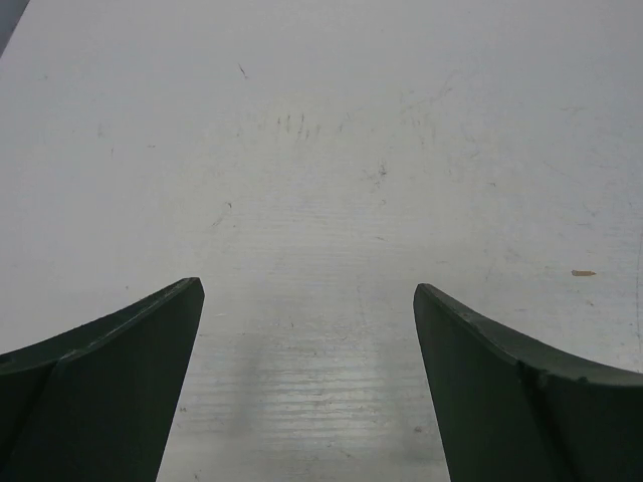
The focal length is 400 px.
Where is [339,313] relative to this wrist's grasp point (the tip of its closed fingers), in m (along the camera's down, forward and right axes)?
(0.018, 0.056, 0.015)

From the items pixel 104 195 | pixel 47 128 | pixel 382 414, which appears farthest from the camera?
pixel 47 128

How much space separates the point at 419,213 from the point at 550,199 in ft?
0.258

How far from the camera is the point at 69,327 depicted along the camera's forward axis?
0.205 m

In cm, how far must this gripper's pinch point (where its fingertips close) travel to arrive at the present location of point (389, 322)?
7.0

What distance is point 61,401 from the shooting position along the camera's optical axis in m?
0.071

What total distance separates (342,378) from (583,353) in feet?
0.391

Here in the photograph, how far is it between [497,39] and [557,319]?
0.717 feet

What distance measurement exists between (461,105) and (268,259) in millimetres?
169

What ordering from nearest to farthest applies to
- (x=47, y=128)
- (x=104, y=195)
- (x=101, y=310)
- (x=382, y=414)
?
(x=382, y=414), (x=101, y=310), (x=104, y=195), (x=47, y=128)

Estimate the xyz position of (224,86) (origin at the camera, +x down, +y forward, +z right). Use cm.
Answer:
(-11.4, 28.3, -6.8)

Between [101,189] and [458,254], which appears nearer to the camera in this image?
[458,254]

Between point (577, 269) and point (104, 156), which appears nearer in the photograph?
point (577, 269)

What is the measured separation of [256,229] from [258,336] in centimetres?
6.3

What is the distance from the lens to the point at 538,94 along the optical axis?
270 mm

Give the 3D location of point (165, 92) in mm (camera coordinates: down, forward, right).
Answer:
(-110, 282, -111)

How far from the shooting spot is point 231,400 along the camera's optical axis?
0.188 metres

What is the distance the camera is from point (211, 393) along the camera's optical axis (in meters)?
0.189

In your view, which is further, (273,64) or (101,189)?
(273,64)

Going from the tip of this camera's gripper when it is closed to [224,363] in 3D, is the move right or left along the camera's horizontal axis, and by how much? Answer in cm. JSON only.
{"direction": "left", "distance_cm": 4.2}

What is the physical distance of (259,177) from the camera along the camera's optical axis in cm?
24.6

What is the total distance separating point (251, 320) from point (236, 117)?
14.3cm

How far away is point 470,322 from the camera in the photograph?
0.100 metres

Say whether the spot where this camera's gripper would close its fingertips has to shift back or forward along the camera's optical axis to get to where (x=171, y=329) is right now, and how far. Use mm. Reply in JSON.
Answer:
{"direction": "back", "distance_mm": 28}

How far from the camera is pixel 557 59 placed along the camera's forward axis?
286 mm

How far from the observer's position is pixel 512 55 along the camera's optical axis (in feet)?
0.948

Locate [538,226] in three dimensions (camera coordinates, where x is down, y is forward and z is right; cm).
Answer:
(-1.1, 22.4, 12.5)
